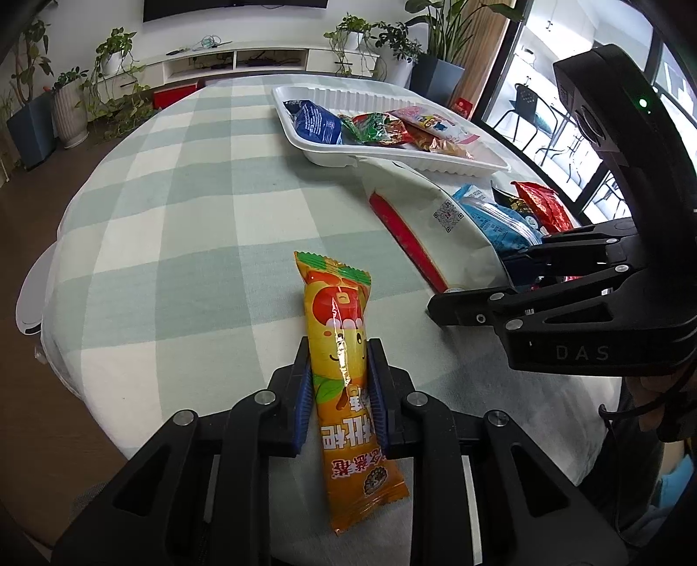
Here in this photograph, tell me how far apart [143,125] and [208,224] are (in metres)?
0.291

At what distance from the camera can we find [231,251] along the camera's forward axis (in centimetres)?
17.0

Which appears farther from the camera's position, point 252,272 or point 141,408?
point 252,272

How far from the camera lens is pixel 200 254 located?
16.4cm

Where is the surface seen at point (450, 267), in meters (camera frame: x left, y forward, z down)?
(-0.076, 0.177, -0.009)

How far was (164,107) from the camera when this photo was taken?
1.480m

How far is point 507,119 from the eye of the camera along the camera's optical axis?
2.193 m

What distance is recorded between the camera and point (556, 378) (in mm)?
150

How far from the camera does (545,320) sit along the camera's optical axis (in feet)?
0.228

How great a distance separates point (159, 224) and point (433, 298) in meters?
0.204

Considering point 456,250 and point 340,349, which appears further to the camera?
point 456,250

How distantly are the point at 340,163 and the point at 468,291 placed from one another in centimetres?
17.8

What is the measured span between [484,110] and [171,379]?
3.333 meters

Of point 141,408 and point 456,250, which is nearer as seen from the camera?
point 141,408

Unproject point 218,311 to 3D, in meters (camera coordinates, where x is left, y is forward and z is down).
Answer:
(0.071, 0.144, 0.018)

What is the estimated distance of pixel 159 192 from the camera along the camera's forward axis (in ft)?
0.633

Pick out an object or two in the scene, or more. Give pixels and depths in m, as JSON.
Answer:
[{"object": "long orange snack packet", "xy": [344, 348], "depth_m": 0.108}]

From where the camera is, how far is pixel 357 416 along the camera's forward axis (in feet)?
0.302
